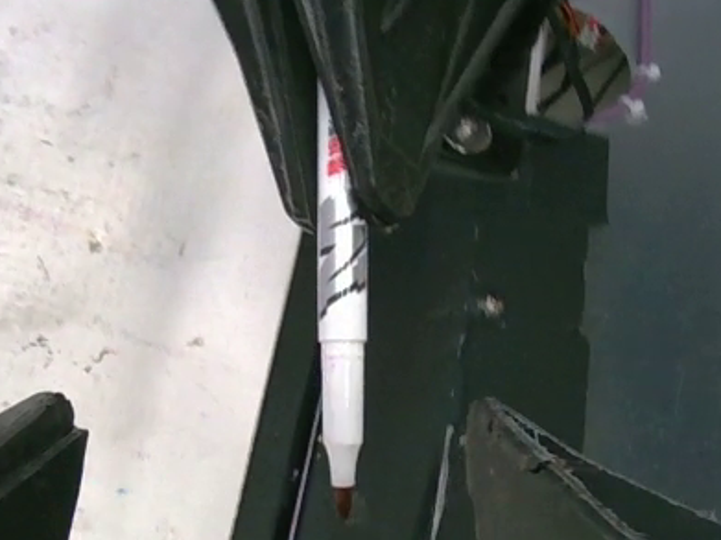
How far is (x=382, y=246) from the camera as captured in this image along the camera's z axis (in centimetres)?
42.3

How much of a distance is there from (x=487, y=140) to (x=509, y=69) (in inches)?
2.22

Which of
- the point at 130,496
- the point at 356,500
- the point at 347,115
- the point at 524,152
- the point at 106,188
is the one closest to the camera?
the point at 347,115

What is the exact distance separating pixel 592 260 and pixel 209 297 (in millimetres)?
214

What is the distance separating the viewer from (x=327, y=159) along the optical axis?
6.44 inches

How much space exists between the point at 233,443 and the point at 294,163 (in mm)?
222

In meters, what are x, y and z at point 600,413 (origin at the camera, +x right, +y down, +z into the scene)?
(0.122, 0.074, 0.415)

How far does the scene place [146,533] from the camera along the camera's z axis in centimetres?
33.3

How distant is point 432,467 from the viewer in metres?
0.379

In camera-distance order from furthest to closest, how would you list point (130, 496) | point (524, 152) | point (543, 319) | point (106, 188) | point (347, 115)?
point (524, 152)
point (543, 319)
point (106, 188)
point (130, 496)
point (347, 115)

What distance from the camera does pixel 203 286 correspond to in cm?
39.0

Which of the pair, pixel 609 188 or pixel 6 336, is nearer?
pixel 6 336

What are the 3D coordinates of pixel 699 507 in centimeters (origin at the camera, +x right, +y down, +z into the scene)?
(17.0, 12.0, 40.8)

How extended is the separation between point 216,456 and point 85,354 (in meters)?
0.077

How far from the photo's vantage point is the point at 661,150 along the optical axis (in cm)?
50.3

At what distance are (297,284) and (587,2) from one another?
293 millimetres

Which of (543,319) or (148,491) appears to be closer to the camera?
(148,491)

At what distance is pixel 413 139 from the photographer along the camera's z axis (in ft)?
0.539

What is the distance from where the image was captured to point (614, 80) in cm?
51.8

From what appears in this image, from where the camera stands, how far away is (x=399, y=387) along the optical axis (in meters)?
0.392

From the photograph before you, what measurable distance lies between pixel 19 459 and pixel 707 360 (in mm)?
411

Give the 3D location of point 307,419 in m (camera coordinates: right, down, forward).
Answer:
(-0.026, 0.071, 0.376)

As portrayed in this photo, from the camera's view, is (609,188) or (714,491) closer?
(714,491)
